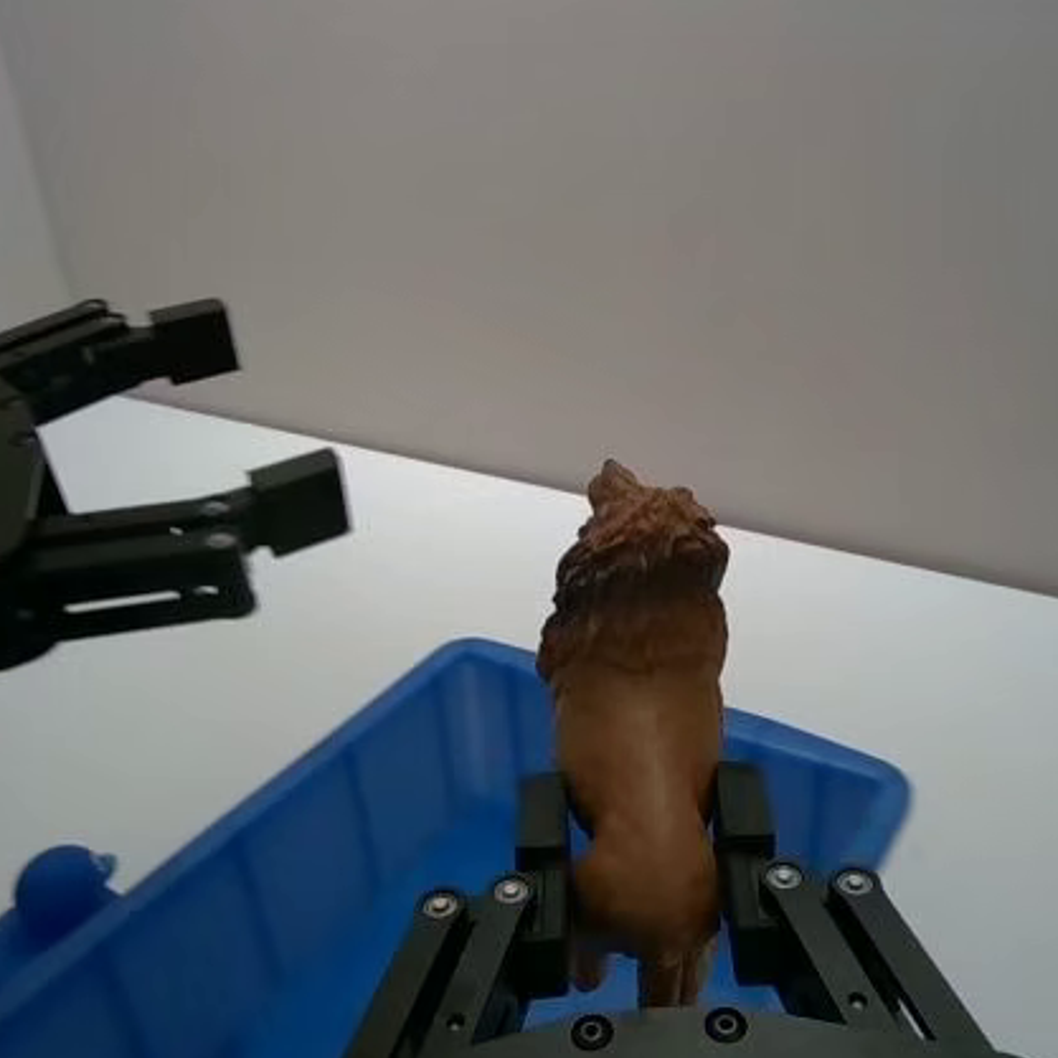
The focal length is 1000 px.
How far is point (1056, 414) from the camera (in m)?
0.502
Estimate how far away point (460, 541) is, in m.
0.611
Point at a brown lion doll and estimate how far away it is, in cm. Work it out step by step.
Pixel: (635, 673)
Endpoints: (556, 730), (721, 736)
Span in pixels = √((721 - 556)² + (736 - 730)²) = 165 px
Real span ≈ 2.8 cm
Distance from the camera = focal length × real span / span in pixels = 1000 × 2.8 / 165 = 17.0 cm
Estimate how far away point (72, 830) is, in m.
0.410
